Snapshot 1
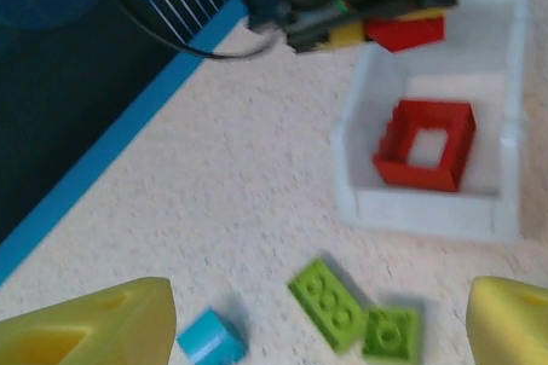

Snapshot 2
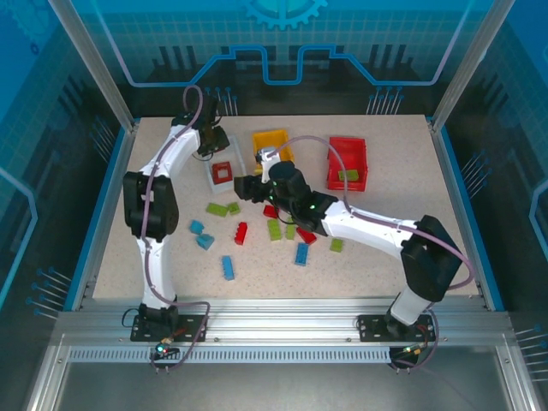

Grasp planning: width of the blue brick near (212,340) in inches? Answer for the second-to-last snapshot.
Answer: 1.6 inches
